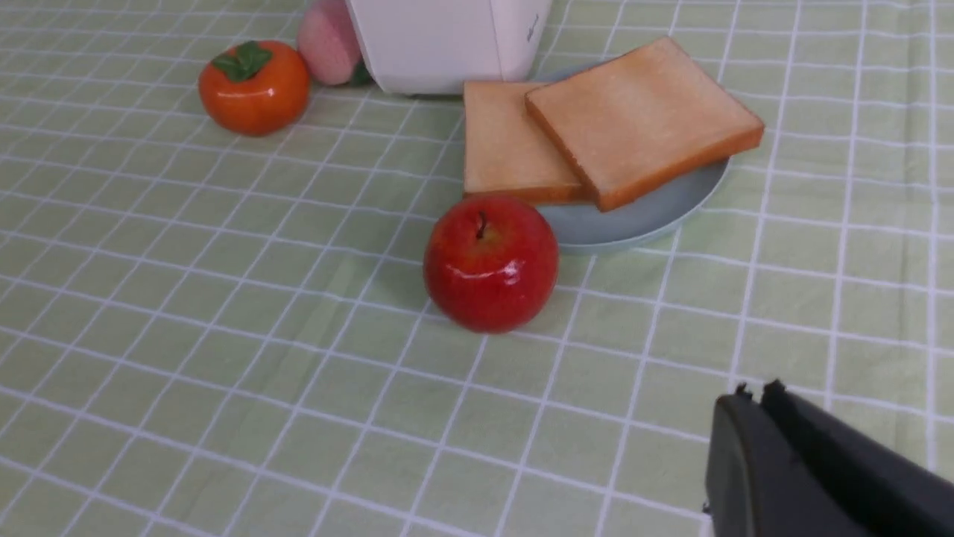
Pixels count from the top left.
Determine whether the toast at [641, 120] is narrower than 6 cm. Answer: No
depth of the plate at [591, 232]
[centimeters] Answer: The plate at [591, 232] sits 45.4 cm from the camera.
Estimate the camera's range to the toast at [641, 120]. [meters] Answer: Seen from the camera, the toast at [641, 120] lies at a depth of 0.455 m.
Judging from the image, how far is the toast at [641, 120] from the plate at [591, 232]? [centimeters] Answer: The 3D distance between the toast at [641, 120] and the plate at [591, 232] comes to 8.2 cm.
